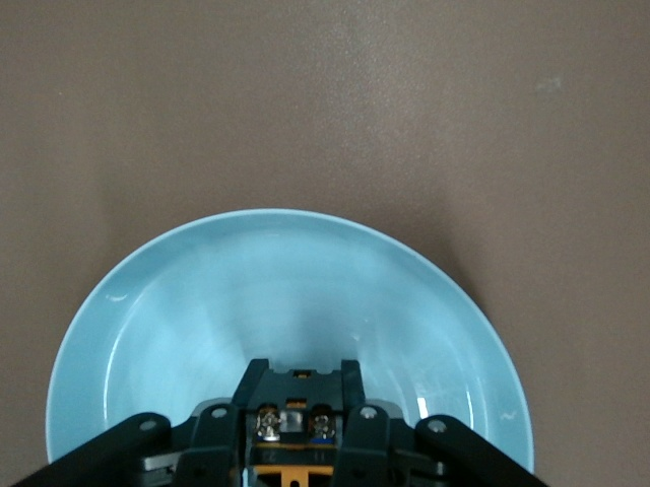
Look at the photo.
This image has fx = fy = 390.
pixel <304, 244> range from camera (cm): 15.0
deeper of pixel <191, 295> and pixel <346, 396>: pixel <191, 295>
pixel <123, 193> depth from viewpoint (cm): 16.2
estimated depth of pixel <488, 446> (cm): 10.0
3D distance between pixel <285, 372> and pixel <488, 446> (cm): 7.2
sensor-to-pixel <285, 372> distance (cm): 14.5
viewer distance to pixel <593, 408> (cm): 15.6
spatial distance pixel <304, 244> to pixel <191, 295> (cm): 5.1
